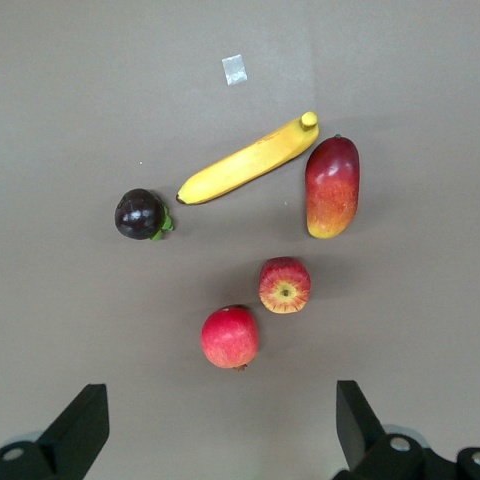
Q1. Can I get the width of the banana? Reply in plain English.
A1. Around 1.5 inches across.

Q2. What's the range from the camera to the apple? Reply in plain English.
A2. I'd estimate 18.2 inches.

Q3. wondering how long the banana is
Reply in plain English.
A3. 7.3 inches.

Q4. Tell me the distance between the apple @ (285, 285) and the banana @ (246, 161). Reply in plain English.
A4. My estimate is 6.0 inches.

